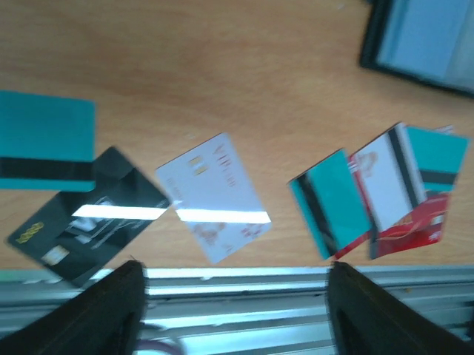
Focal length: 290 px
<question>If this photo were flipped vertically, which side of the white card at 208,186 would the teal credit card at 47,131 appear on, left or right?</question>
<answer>left</answer>
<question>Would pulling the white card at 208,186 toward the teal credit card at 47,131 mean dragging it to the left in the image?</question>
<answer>yes</answer>
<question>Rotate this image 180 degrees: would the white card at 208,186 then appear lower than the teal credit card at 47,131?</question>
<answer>no</answer>
